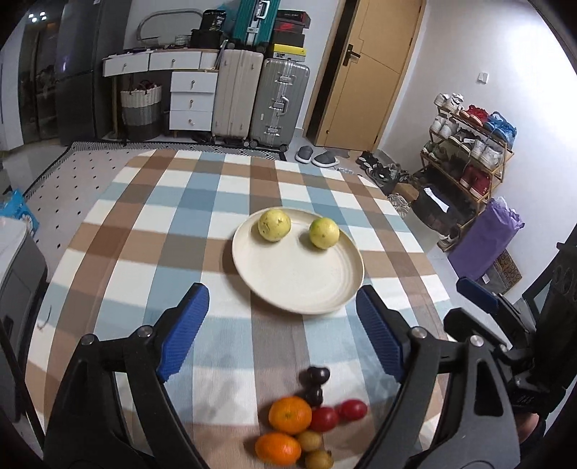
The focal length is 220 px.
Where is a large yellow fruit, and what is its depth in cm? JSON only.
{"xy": [273, 222], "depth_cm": 33.1}
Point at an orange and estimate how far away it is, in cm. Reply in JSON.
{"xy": [289, 414], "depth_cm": 14.2}
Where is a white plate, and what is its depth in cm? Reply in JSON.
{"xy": [299, 277], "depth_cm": 31.0}
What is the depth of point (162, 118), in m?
1.77
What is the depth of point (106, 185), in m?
1.15
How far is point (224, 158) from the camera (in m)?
0.54
